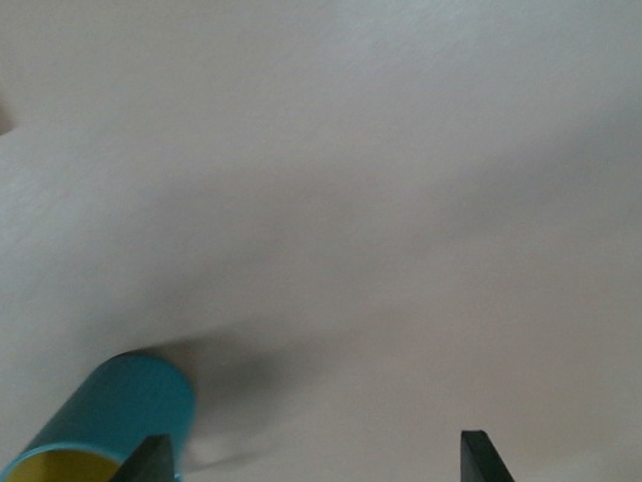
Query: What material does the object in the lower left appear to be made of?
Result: Possibly plastic or coated metal
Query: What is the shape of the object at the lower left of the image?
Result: Cylindrical
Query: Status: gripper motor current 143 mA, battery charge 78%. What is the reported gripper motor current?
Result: The reported gripper motor current is 143 mA.
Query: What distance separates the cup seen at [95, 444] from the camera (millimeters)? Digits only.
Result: 247
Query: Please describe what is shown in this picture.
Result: A teal, cup-like object with a yellow interior lies on a plain, pale grey surface, with two dark gripper fingertips visible at the bottom edge.
